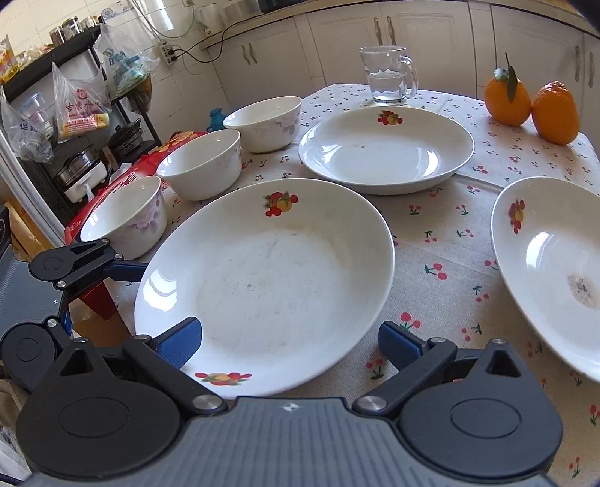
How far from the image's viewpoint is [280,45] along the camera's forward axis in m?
1.16

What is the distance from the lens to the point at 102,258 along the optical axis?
195 millimetres

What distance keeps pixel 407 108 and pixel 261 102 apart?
21.1cm

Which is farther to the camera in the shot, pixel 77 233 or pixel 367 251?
pixel 77 233

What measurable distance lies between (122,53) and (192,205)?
1137 mm

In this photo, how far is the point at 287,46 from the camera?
45.10 inches

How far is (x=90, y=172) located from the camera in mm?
971

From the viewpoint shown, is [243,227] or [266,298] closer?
[266,298]

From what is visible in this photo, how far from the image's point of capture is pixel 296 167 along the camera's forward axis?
0.31m

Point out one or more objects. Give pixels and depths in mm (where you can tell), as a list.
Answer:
- red stool (112, 187)
- cherry-print tablecloth (431, 231): 196 mm
- loaded rack (75, 112): 799 mm

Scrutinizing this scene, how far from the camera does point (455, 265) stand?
17.0 centimetres

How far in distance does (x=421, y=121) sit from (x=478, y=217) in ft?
0.51

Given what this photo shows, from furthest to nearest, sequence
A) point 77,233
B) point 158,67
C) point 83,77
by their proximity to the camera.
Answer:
point 158,67 → point 83,77 → point 77,233

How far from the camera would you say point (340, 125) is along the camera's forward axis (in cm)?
31.0

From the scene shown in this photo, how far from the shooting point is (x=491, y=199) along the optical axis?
20.0 centimetres

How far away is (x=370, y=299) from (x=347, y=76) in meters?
1.33

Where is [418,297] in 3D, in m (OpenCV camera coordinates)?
(0.081, 0.025, 0.163)

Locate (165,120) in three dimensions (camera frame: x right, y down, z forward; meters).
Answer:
(-0.785, -0.858, 1.478)
